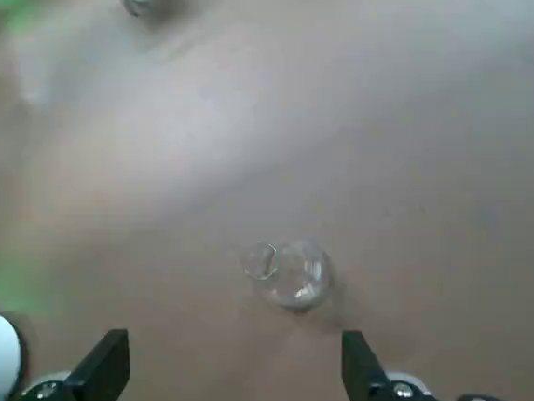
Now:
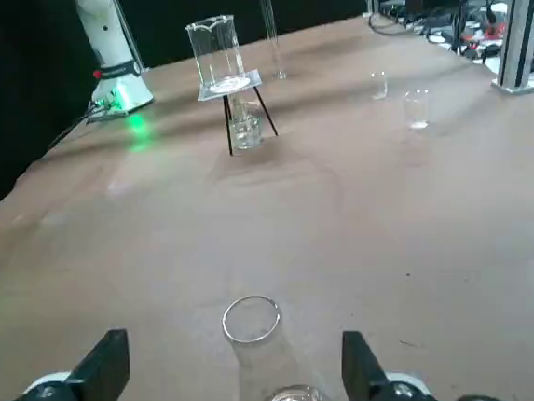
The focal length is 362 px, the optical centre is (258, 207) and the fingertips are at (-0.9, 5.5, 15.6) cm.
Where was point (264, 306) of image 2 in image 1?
[263, 252]
